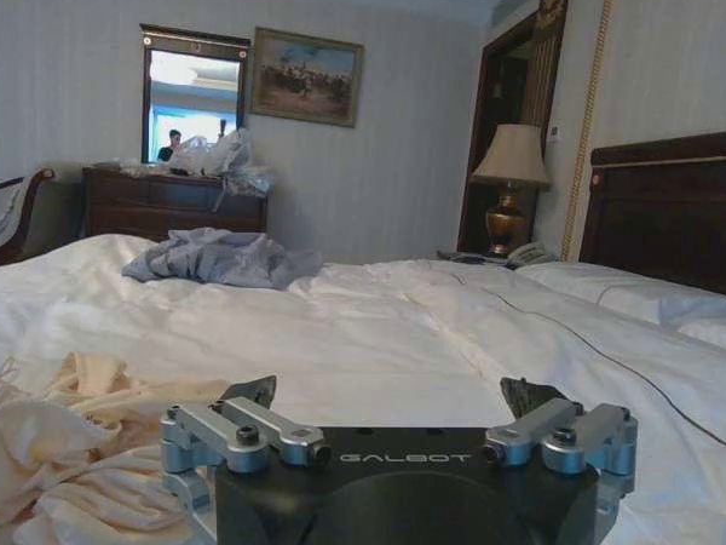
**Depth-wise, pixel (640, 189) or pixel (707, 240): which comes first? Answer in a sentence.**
It's pixel (707, 240).

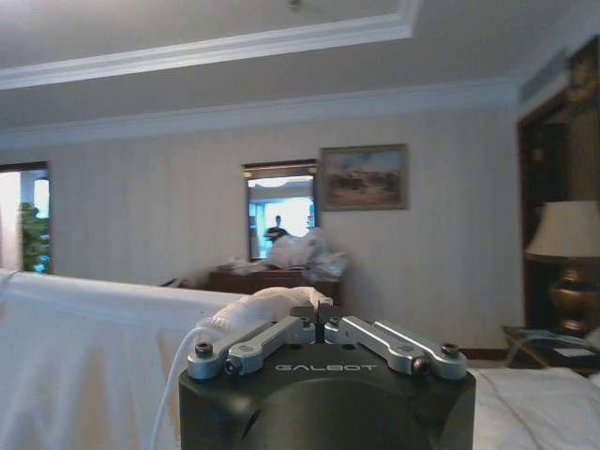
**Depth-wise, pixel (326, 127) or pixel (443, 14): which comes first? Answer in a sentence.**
It's pixel (443, 14).

